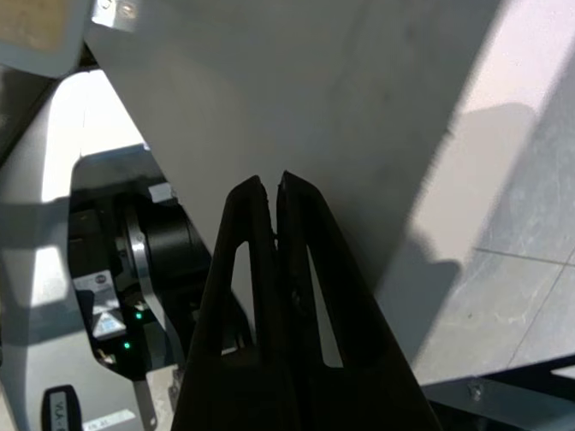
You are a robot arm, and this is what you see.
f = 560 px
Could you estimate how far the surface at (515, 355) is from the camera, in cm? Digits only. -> 157.7
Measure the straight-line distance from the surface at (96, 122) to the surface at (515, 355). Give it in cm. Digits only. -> 137.7
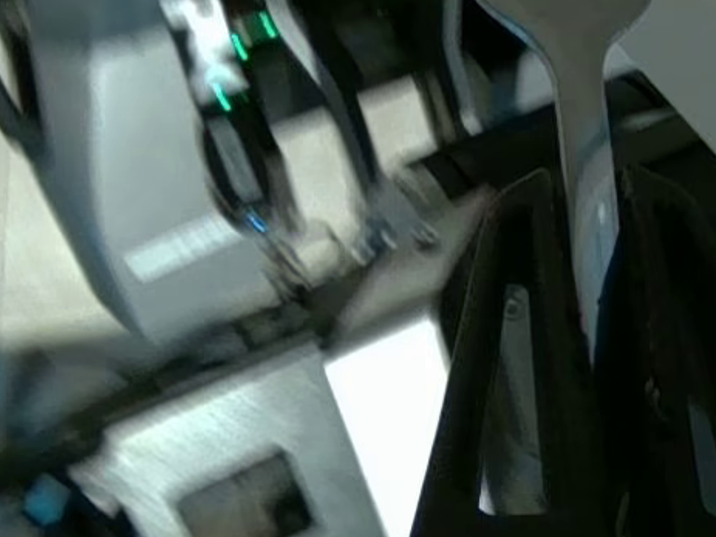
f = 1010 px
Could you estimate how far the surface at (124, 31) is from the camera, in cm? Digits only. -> 71.2
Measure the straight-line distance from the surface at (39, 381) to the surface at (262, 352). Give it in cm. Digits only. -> 100.3
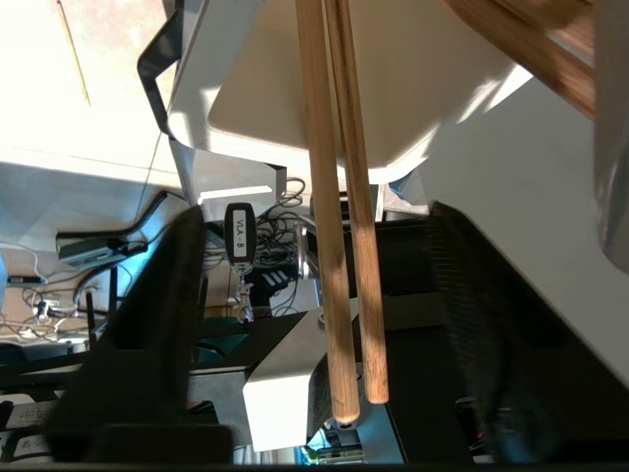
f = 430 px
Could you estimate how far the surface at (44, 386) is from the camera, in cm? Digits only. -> 31.0
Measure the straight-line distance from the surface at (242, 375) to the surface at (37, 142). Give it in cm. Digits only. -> 87.8
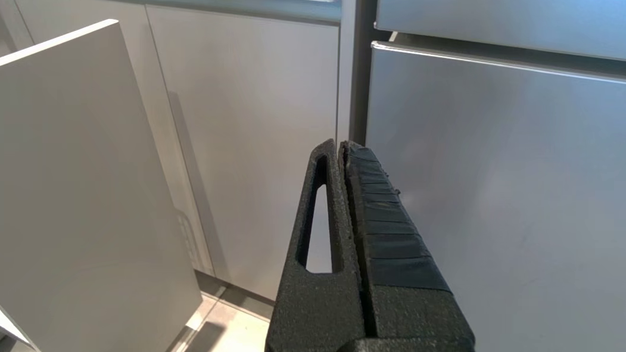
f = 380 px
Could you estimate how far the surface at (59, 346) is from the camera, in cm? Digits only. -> 56.3
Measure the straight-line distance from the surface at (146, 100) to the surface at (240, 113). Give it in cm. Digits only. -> 19.8
